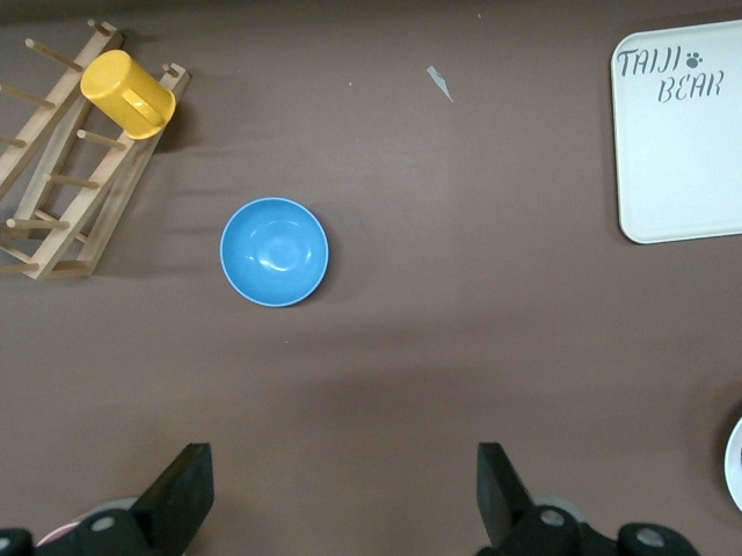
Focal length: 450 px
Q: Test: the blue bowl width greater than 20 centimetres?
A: No
